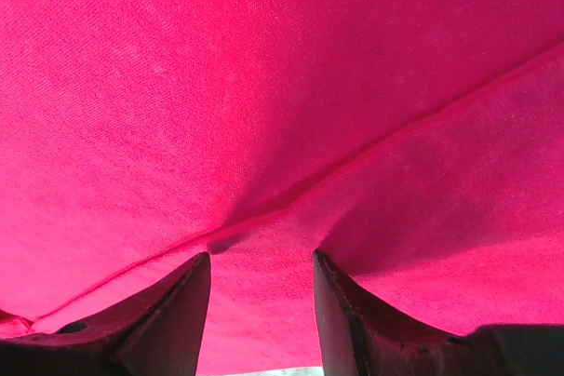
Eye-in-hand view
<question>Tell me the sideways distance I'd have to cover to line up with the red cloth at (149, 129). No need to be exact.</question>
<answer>Left by 4 centimeters</answer>
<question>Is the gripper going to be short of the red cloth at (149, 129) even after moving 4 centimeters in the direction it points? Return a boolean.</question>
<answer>False</answer>
